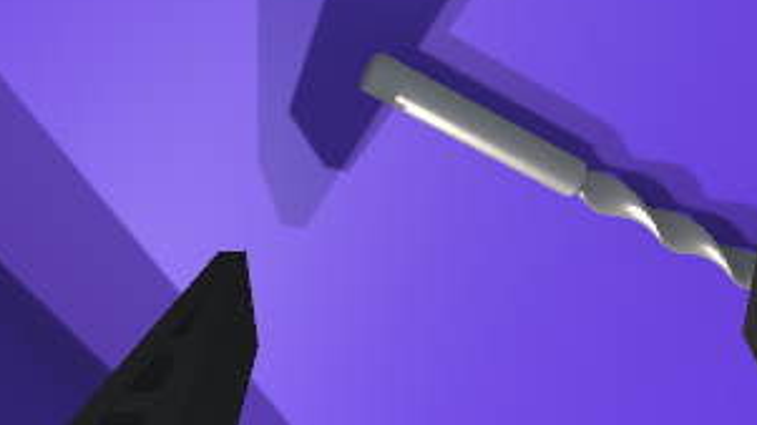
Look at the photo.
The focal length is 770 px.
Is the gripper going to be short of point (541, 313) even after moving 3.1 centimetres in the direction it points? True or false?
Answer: False.
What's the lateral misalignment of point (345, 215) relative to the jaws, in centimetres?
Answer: 2.2 centimetres to the left.
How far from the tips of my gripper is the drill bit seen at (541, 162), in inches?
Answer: 0.9 inches.
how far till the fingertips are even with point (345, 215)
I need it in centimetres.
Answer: 1.1 centimetres.
